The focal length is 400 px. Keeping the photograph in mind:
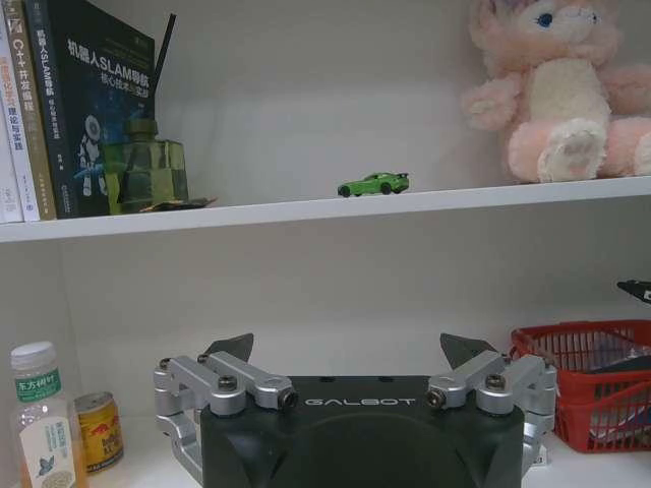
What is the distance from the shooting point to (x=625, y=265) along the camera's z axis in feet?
2.096

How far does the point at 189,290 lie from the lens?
0.653 m

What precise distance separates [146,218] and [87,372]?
430mm

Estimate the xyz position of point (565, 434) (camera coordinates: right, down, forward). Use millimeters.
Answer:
(313, 243, 524)

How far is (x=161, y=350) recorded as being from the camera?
0.669 metres

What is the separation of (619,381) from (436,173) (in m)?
0.359

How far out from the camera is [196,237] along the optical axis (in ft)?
2.105

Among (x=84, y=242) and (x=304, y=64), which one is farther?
(x=84, y=242)

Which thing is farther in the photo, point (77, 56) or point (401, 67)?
point (401, 67)

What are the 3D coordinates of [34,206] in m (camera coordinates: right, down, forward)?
(-0.331, -0.049, 0.449)

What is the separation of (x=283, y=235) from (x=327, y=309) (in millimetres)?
140

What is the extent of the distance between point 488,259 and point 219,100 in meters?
0.489

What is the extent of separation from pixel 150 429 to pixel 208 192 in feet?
1.282

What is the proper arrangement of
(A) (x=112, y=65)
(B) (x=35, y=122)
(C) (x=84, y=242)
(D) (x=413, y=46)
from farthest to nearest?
(C) (x=84, y=242), (D) (x=413, y=46), (A) (x=112, y=65), (B) (x=35, y=122)

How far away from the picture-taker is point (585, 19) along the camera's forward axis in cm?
47.2

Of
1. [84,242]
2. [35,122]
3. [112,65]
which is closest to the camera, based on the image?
[35,122]

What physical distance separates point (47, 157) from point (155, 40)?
0.269m

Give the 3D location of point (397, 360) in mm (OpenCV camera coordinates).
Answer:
(116, 182, 664)

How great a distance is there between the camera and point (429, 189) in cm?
62.5

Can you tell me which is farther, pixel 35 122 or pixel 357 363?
pixel 357 363

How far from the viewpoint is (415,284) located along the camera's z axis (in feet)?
2.120

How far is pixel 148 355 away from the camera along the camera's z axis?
2.197ft

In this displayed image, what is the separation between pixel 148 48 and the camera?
1.917ft
